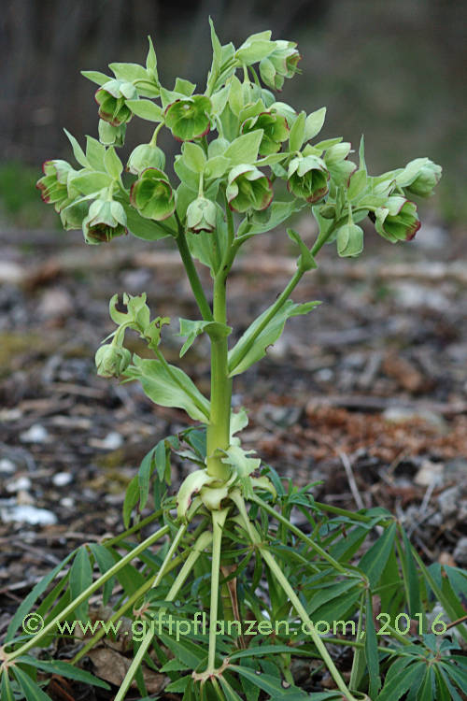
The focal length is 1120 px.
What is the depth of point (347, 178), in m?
0.48
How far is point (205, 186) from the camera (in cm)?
47.6
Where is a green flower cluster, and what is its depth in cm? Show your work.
Location: (225, 159)
Opposite edges: (46, 162), (438, 178)
Span in the image = sqrt((438 - 46)^2 + (178 - 162)^2) = 392 px
Physical span: about 16.9 cm
Distance from the camera = focal length * physical span / span in the image = 1120 * 16.9 / 392 = 48.3 cm
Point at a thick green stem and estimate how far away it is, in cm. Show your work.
Location: (219, 391)
Opposite edges: (219, 479), (221, 271)
Span in the image = sqrt((221 - 219)^2 + (479 - 271)^2) = 208 px
Physical span: about 9.6 cm
Distance from the camera = focal length * physical span / span in the image = 1120 * 9.6 / 208 = 51.7 cm
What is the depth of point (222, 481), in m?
0.51
